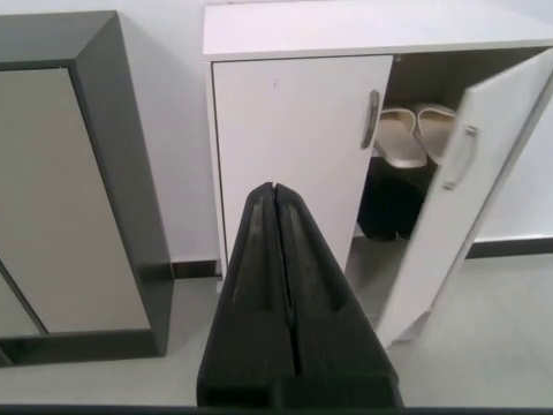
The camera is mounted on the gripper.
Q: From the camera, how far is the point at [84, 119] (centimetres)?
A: Looks like 55.5 centimetres.
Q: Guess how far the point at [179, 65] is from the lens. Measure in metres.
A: Looks like 0.805 metres.
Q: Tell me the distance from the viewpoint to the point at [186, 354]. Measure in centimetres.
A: Roughly 102.0 centimetres.
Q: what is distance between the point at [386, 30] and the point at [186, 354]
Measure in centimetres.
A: Roughly 90.3 centimetres.
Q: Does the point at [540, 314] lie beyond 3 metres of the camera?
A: nope
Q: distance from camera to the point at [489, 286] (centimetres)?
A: Maybe 124.1 centimetres.
